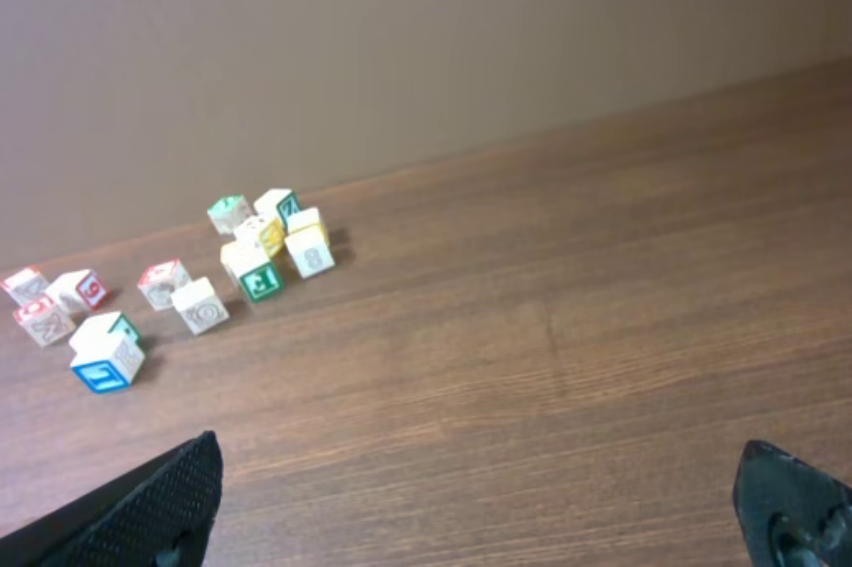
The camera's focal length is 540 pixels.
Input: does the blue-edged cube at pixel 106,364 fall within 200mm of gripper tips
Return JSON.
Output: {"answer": false}
